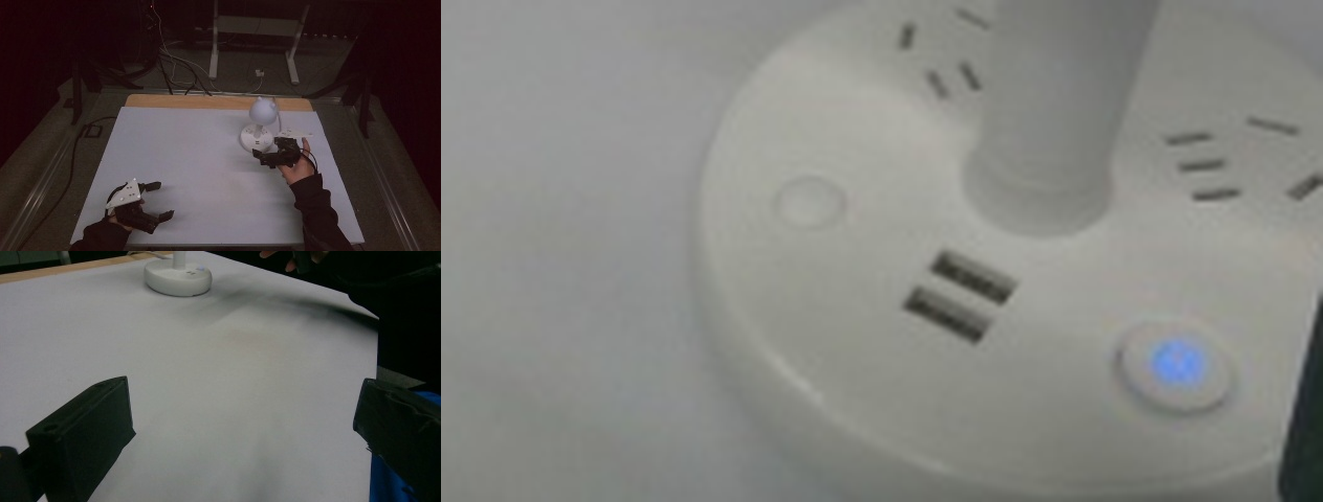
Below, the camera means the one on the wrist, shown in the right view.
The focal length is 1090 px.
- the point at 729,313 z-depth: 7.0 in
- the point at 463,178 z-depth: 9.0 in
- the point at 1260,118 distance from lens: 8.2 in
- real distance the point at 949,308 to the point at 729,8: 4.7 in
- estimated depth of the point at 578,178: 9.1 in
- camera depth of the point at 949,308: 7.1 in
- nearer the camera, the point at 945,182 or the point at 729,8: the point at 945,182
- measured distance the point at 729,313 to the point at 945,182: 1.8 in
